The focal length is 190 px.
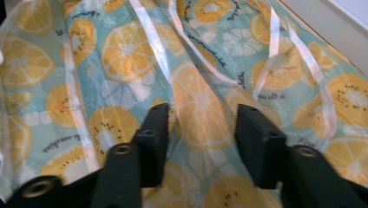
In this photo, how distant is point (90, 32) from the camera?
0.158 metres

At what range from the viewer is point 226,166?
0.090 metres

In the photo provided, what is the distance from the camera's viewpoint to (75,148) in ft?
0.475

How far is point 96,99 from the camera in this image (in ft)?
0.448

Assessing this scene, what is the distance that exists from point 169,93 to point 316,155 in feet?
0.230

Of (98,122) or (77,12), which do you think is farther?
(77,12)

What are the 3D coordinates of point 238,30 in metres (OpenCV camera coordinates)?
(0.058, -0.078, 0.200)

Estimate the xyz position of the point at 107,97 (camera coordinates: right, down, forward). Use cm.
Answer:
(-5.4, -0.5, 13.4)

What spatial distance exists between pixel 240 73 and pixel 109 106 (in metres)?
0.121

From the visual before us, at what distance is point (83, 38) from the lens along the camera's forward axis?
0.520 ft

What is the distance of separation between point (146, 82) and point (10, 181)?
114mm

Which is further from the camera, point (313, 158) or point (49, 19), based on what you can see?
point (49, 19)

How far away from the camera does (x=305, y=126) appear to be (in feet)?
0.481

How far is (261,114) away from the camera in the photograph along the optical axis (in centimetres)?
8.9

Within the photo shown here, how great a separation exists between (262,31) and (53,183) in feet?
0.693

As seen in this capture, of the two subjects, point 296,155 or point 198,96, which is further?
point 198,96

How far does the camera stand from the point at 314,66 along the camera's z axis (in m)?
0.155
